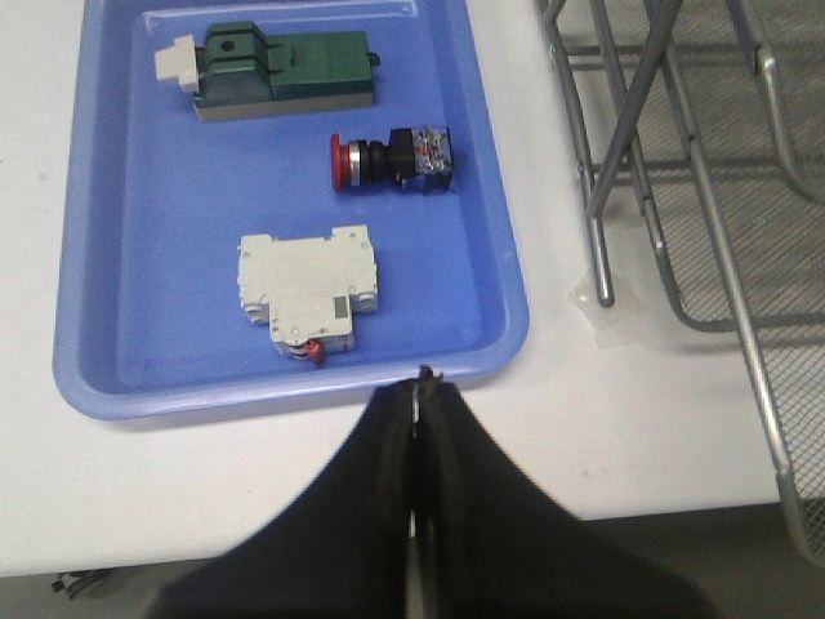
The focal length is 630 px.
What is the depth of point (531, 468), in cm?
35.9
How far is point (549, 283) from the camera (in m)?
0.40
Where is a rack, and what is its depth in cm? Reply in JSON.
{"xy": [728, 274], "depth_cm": 26.8}
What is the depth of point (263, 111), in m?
0.43
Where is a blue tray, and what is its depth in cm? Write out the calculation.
Position in the image: (156, 338)
Opposite edges: (66, 209), (505, 209)
Size in pixels = 505 - 66 = 439 px
Physical size ≈ 25.9 cm
Distance from the camera = focal length * physical size / size in pixels = 630 * 25.9 / 439 = 37.2 cm
